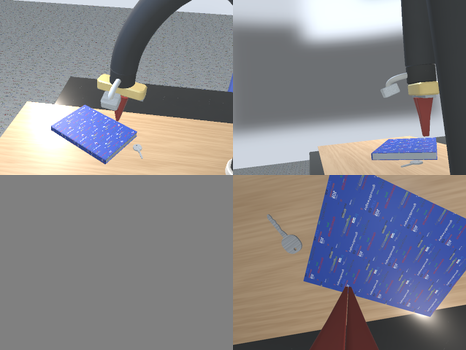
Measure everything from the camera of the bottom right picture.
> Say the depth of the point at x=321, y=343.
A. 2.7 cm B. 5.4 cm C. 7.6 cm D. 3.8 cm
B
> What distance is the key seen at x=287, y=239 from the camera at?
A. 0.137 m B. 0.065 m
A
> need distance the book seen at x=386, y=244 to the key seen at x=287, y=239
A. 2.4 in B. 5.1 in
B
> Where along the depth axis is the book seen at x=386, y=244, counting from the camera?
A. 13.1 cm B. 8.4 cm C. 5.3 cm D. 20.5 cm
A
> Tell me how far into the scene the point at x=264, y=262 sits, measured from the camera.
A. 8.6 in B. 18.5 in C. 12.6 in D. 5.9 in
D
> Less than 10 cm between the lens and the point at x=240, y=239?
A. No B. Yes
A
